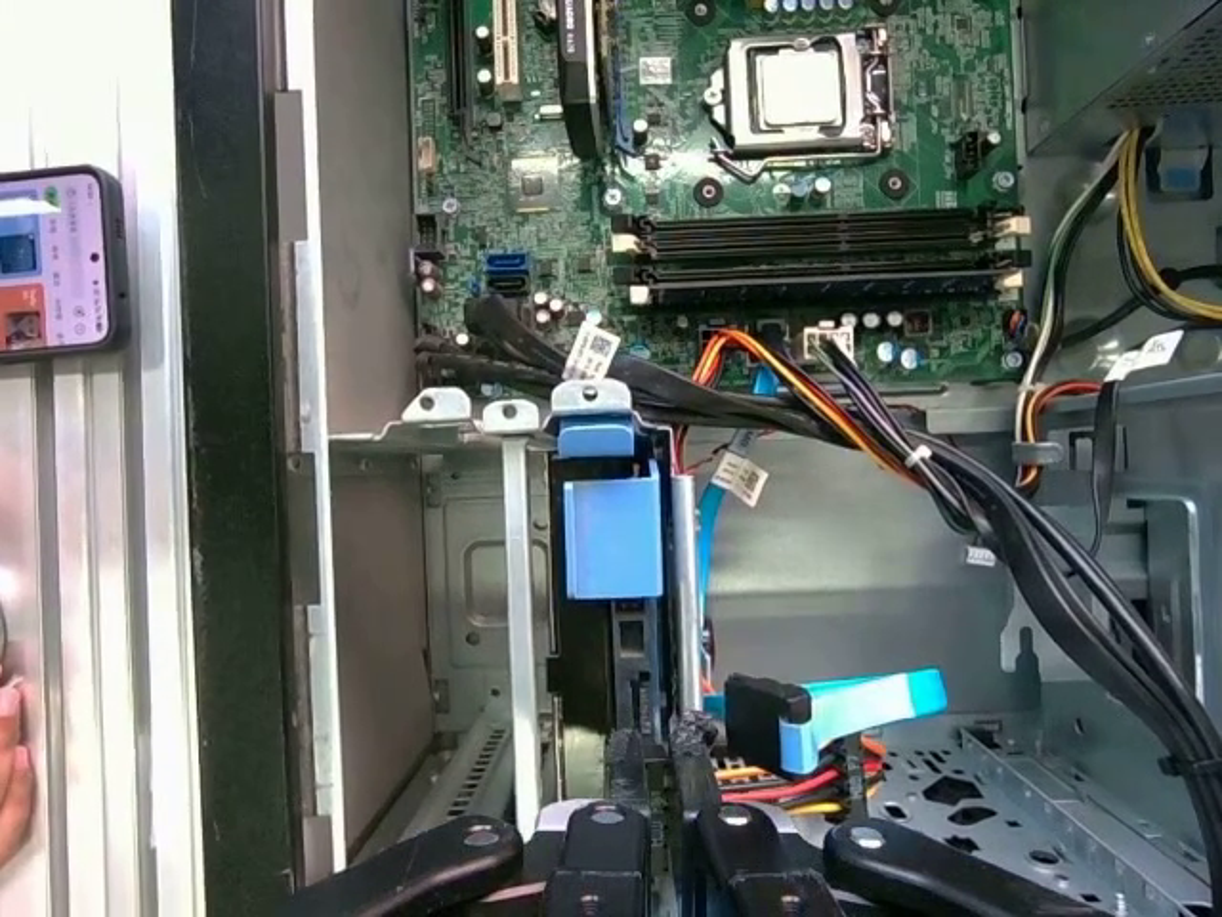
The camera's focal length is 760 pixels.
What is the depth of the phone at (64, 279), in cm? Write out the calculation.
Actual span: about 7.8 cm
Edges: (64, 169), (64, 352)
Span in the image = 352 - 169 = 183 px
Depth = focal length * actual span / span in the image = 760 * 7.8 / 183 = 32.4 cm
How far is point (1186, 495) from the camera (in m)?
0.22
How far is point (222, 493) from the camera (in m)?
0.15
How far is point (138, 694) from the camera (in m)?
0.33
